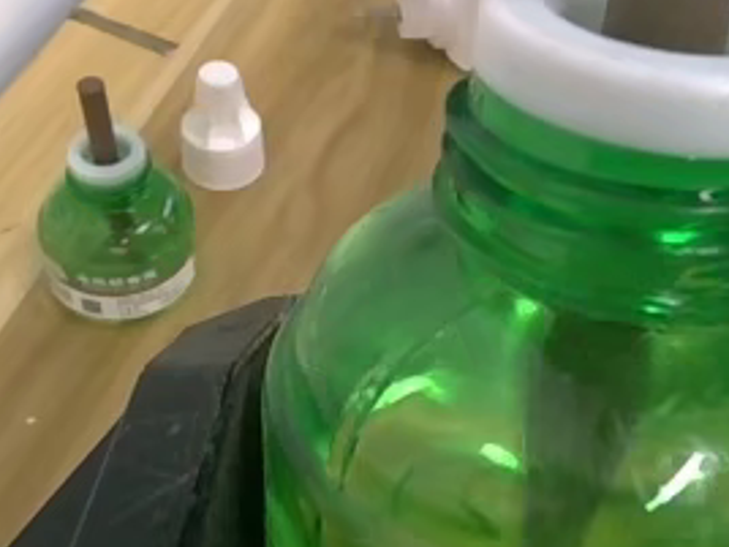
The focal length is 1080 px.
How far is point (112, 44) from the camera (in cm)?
43.8
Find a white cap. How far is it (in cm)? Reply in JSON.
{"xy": [224, 129], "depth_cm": 37.4}
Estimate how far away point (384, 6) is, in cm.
46.1
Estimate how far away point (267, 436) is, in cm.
7.2
